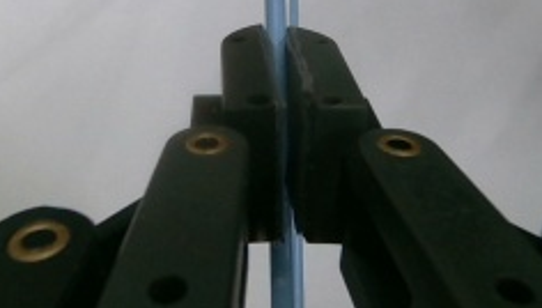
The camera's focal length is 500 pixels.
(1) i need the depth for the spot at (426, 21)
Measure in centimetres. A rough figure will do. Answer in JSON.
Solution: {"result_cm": 40}
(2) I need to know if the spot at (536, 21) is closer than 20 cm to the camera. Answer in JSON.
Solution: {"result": false}
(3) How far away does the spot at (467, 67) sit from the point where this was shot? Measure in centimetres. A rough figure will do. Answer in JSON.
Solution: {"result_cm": 38}
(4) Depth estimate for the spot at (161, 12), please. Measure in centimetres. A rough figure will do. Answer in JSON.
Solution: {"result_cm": 36}
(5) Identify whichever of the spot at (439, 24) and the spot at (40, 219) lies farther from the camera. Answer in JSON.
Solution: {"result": "spot at (439, 24)"}
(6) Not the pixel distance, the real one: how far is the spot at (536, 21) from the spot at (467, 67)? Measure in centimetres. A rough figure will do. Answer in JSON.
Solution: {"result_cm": 9}
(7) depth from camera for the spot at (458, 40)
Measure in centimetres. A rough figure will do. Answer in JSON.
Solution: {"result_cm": 39}
